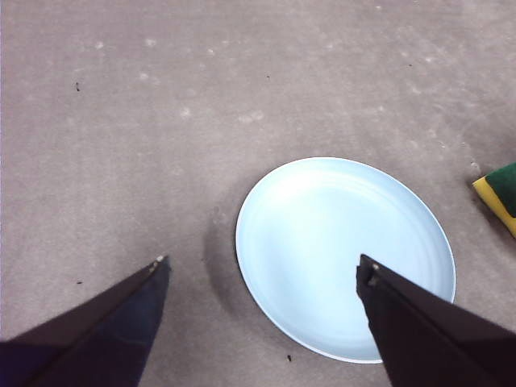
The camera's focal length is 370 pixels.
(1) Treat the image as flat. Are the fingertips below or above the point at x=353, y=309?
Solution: above
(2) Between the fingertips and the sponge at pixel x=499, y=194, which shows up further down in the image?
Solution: the fingertips
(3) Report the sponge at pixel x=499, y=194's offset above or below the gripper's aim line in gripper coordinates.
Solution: down by 69 millimeters
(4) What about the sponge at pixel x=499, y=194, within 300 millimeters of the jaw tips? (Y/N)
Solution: N
